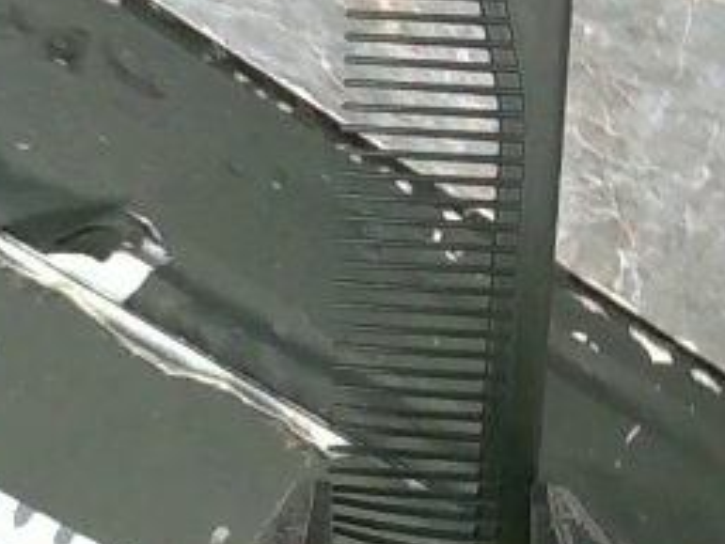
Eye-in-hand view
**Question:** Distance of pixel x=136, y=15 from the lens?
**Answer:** 25.6 centimeters.

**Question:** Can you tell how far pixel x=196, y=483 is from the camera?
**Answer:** 26.4 centimeters.

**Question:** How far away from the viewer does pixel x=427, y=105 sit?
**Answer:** 26.0 centimeters.

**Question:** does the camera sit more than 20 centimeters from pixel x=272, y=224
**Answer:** Yes.

